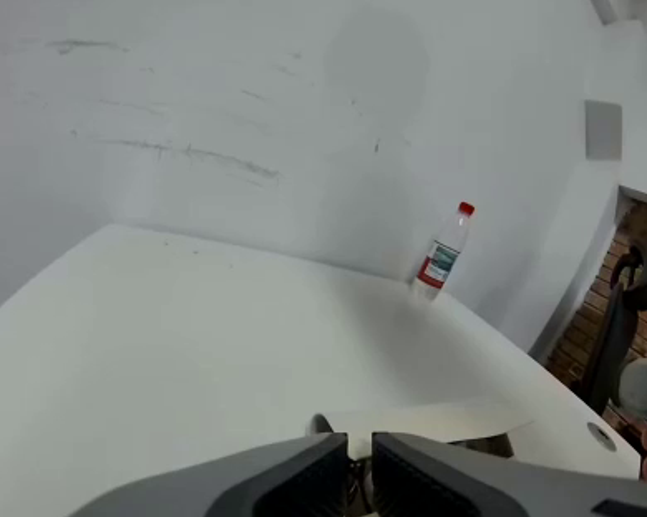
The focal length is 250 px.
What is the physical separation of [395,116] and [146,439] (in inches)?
23.16

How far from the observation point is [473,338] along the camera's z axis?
413 millimetres

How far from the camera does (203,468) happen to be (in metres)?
0.060

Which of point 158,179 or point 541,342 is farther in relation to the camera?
point 541,342

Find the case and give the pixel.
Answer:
[452, 420]

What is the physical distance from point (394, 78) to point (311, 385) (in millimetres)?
547

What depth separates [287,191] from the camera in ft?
1.533

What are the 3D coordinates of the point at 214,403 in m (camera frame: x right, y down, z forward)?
(-0.083, 0.103, 0.160)

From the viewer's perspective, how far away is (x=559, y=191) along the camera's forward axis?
2.272 ft

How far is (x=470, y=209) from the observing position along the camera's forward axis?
0.478 metres

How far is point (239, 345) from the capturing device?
227mm

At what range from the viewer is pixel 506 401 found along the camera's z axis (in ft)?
0.806

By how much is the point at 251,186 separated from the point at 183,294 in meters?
0.242

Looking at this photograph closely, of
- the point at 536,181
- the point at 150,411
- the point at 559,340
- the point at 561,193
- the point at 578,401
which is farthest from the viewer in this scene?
the point at 559,340

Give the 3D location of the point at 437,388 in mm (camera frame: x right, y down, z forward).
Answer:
(130, 149, 243)

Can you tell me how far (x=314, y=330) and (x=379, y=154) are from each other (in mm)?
378

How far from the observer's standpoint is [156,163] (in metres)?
0.386

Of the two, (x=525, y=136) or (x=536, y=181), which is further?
(x=536, y=181)
